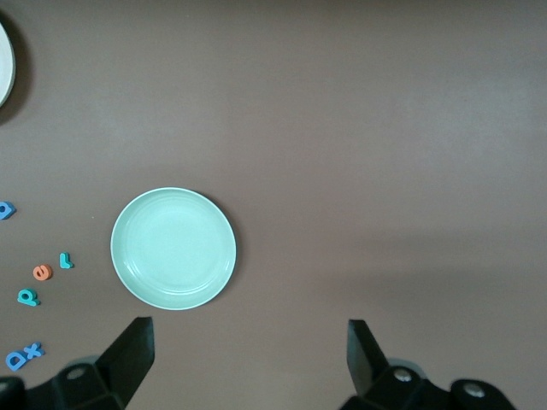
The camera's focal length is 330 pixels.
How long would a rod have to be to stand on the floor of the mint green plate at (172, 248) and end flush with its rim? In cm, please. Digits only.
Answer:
1.9
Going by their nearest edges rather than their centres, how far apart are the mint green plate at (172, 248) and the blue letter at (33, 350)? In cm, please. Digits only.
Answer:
19.9
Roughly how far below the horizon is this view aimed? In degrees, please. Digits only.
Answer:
84
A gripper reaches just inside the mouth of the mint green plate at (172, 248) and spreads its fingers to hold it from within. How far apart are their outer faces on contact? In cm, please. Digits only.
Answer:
18.8
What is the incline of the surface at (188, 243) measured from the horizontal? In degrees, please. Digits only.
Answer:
1
